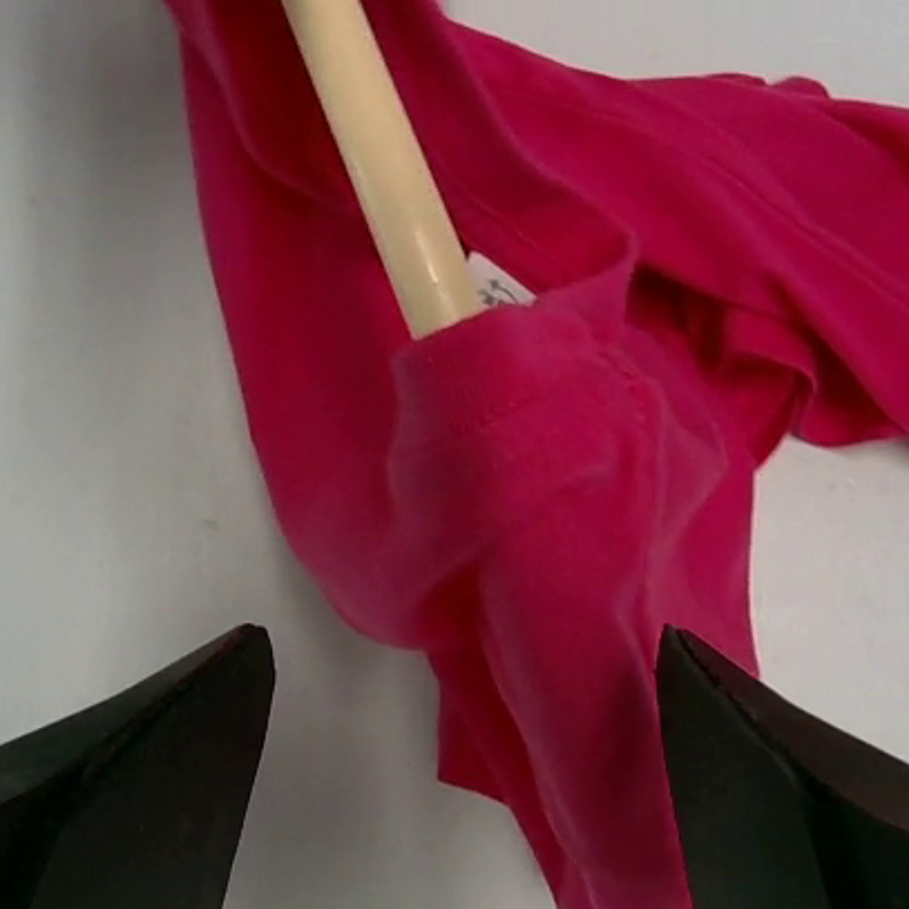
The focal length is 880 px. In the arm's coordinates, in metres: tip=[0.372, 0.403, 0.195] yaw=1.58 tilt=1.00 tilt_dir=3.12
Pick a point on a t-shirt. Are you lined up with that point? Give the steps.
T-shirt: at (760, 262)
Going straight down, the gripper lands at: (462, 647)
Gap right in the image: about 0.095 m
Gap up in the image: about 0.125 m
Image right, in the arm's axes = (cos(yaw), sin(yaw)) = (cos(1.58), sin(1.58)) = (-0.009, 1.000)
Image up, in the arm's axes = (-sin(yaw), cos(yaw)) = (-1.000, -0.009)
Move = gap right * image right + gap up * image up = 0.095 * (-0.009, 1.000) + 0.125 * (-1.000, -0.009) = (-0.126, 0.094) m
New position = tip + move = (0.372, 0.403) + (-0.126, 0.094) = (0.246, 0.497) m
Length of the move = sqrt((-0.126)^2 + 0.094^2) = 0.157 m
Lined up (within 0.02 m)? 0.157 >= 0.02, so no
